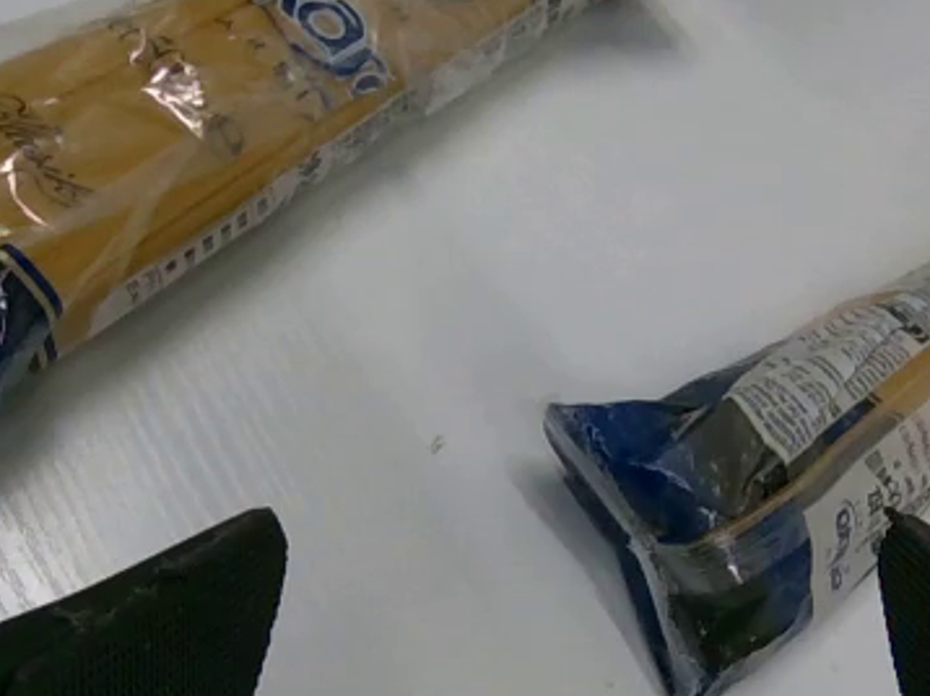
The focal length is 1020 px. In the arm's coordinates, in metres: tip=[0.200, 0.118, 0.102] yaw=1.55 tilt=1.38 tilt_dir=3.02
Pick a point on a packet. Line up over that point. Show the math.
Packet: pixel (741, 492)
Going straight down, the gripper lands at: (401, 666)
Gap right in the picture ≈ 0.075 m
Gap up in the picture ≈ 0.048 m
Picture right, in the arm's axes = (cos(yaw), sin(yaw)) = (cos(1.55), sin(1.55)) = (0.021, 1.000)
Picture up, in the arm's axes = (-sin(yaw), cos(yaw)) = (-1.000, 0.021)
Move = gap right × picture right + gap up × picture up = 0.075 × (0.021, 1.000) + 0.048 × (-1.000, 0.021) = (-0.046, 0.076) m
Goal = tip + move = (0.200, 0.118) + (-0.046, 0.076) = (0.154, 0.194) m
Distance to move = √((-0.046)² + 0.076²) = 0.089 m
Lined up before moving (within 0.02 m)? 0.089 ≥ 0.02, so no
